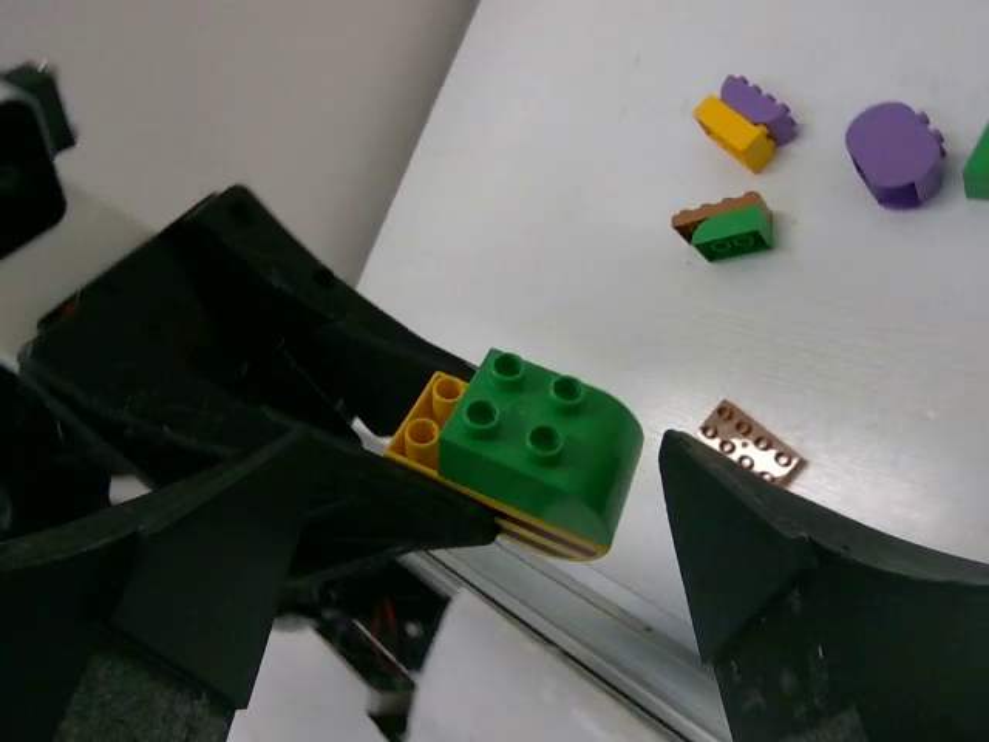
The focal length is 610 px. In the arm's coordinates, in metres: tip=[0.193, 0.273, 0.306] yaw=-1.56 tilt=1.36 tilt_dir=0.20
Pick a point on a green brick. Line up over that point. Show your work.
Green brick: at (541, 441)
Going straight down, the gripper lands at: (484, 444)
Offset right in the image: about 0.013 m
Offset up in the image: about 0.000 m
Image right, in the arm's axes = (cos(yaw), sin(yaw)) = (cos(-1.56), sin(-1.56)) = (0.011, -1.000)
Image up, in the arm's axes = (-sin(yaw), cos(yaw)) = (1.000, 0.011)
Move = offset right * image right + offset up * image up = 0.013 * (0.011, -1.000) + 0.000 * (1.000, 0.011) = (0.000, -0.013) m
New position = tip + move = (0.193, 0.273) + (0.000, -0.013) = (0.193, 0.260) m
Length of the move = sqrt(0.000^2 + (-0.013)^2) = 0.013 m
Already lined up (within 0.02 m)? 0.013 < 0.02, so yes
